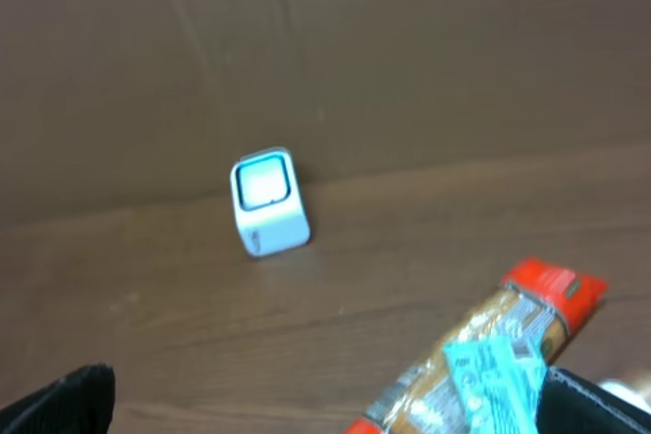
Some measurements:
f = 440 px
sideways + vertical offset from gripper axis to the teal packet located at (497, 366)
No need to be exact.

13cm right, 17cm down

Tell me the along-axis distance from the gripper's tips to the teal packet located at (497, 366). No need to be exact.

~20cm

